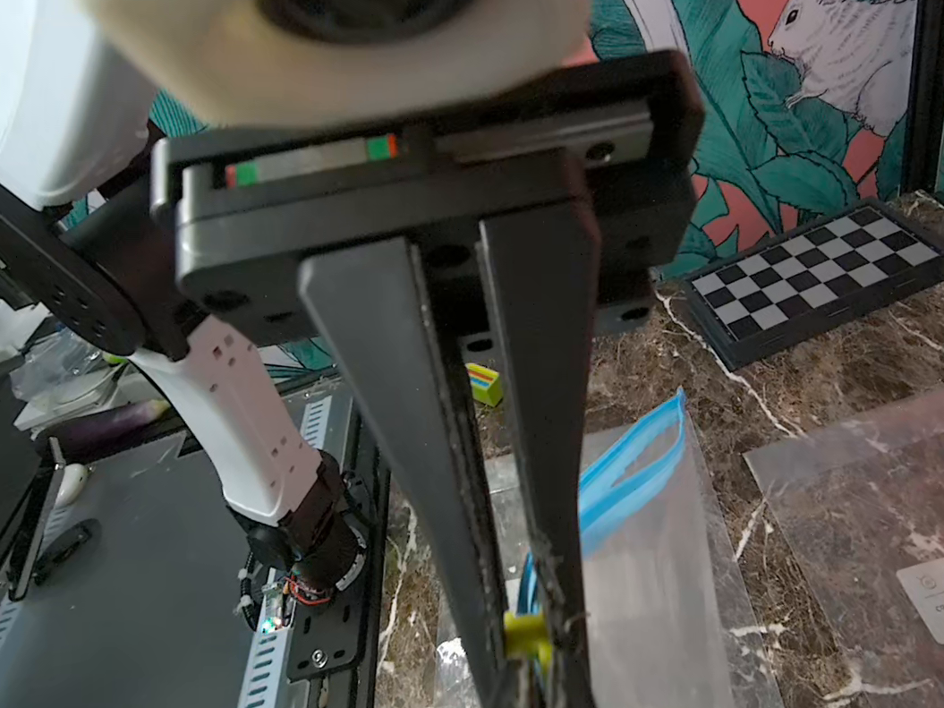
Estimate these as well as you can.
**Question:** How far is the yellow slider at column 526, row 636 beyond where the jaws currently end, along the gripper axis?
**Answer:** 0.7 centimetres.

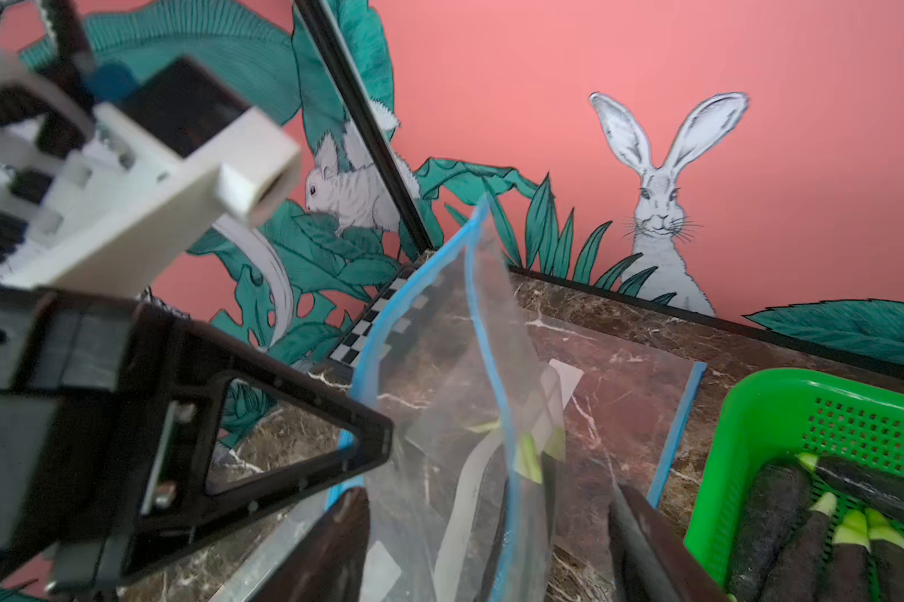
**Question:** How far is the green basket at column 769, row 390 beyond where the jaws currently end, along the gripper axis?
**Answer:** 21.7 centimetres.

